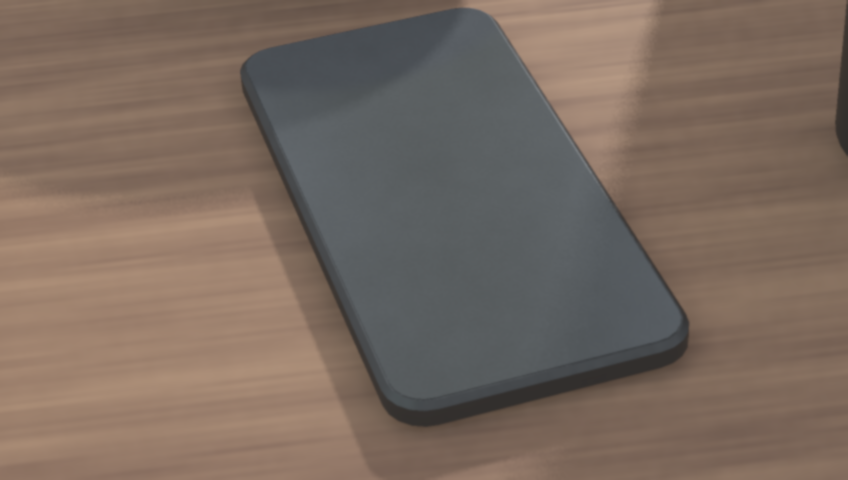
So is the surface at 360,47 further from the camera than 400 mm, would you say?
Yes.
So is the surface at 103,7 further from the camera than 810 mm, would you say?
No.
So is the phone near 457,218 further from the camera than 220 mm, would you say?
Yes.
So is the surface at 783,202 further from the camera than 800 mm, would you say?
No.
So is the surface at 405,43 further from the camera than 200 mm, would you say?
Yes.
